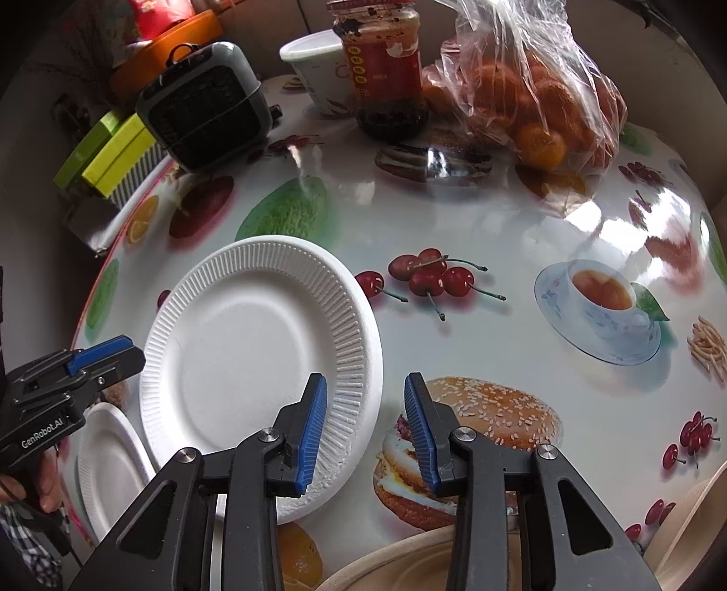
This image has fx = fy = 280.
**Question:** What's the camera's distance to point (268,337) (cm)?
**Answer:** 16 centimetres

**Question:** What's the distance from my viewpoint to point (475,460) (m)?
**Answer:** 0.06 metres

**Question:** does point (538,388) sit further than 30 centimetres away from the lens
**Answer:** no

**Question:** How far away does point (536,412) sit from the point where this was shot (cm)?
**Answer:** 12 centimetres

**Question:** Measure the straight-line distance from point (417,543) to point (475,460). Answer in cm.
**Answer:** 4 centimetres

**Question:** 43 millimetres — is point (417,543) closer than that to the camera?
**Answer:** no

